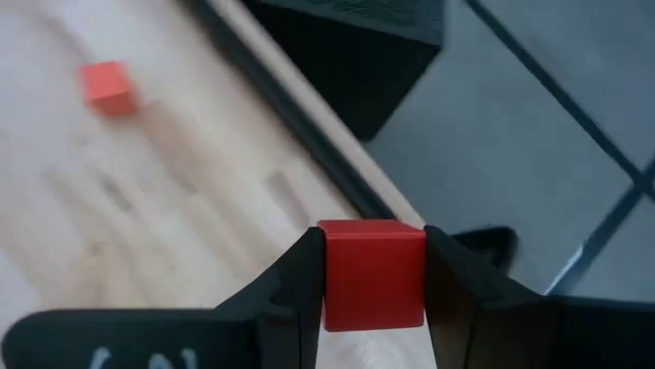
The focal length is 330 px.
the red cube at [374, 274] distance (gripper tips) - 1.5 cm.
